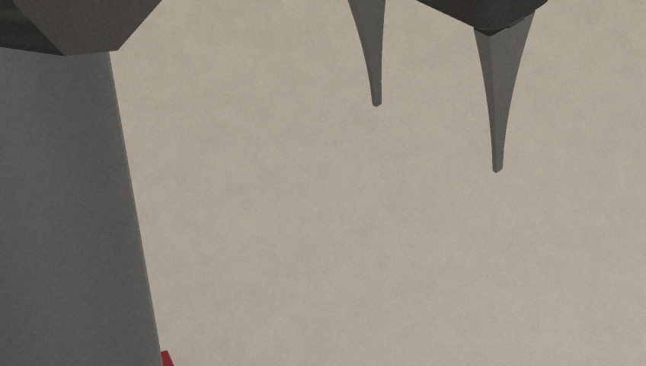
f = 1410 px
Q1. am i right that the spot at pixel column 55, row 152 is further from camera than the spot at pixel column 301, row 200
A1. No.

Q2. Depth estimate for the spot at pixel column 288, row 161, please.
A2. 40.2 in.

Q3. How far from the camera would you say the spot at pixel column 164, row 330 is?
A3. 34.1 in.

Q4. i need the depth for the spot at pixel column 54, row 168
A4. 11.0 in.

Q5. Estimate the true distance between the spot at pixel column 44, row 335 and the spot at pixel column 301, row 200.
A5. 26.8 in.

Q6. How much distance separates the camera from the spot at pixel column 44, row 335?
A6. 11.8 in.

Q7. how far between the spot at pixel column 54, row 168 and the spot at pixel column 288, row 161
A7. 29.2 in.

